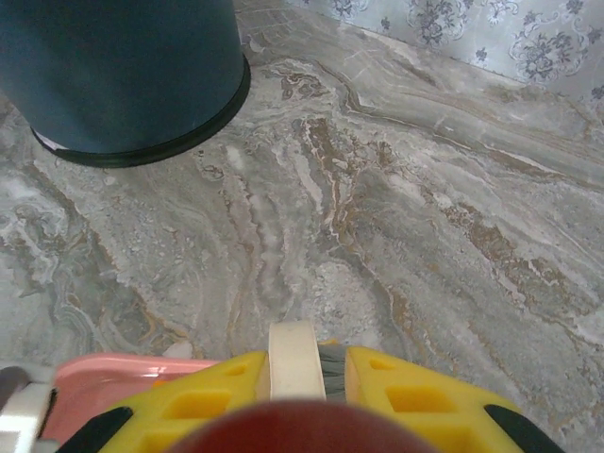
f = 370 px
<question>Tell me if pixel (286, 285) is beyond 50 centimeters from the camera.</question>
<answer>no</answer>
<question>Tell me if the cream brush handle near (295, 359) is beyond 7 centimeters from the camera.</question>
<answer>yes</answer>
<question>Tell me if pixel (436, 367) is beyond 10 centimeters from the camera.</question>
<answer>yes</answer>
